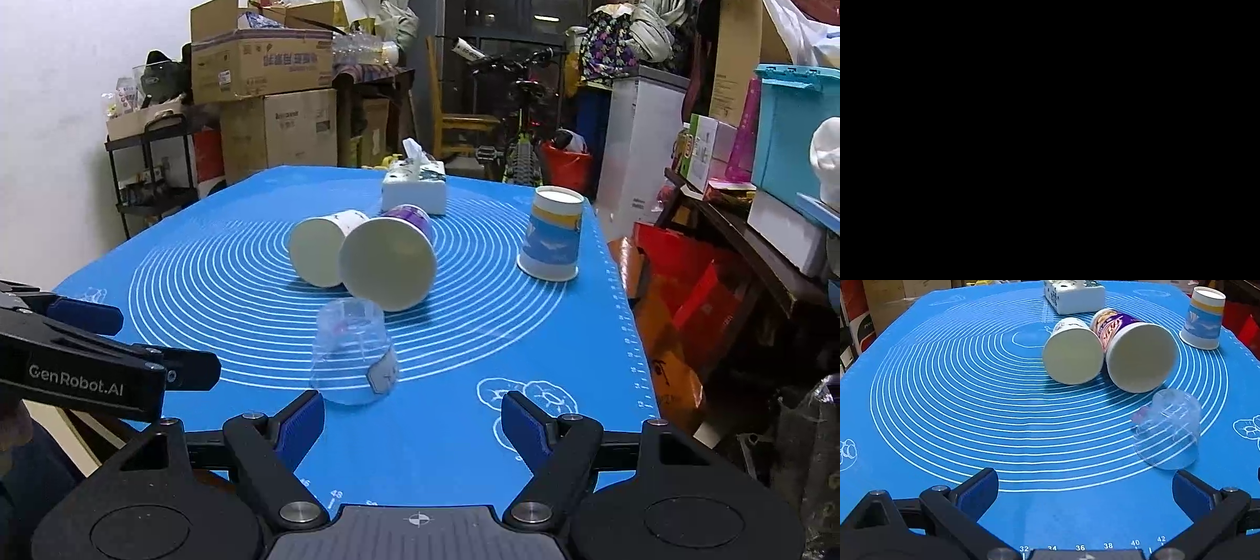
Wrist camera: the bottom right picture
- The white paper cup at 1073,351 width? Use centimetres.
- 6.8 centimetres
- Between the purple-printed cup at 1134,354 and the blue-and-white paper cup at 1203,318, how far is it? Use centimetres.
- 17.7 centimetres
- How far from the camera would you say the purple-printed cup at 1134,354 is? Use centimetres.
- 29.3 centimetres
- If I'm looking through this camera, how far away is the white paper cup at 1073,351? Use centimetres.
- 30.8 centimetres
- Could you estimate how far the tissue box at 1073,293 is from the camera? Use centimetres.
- 47.6 centimetres
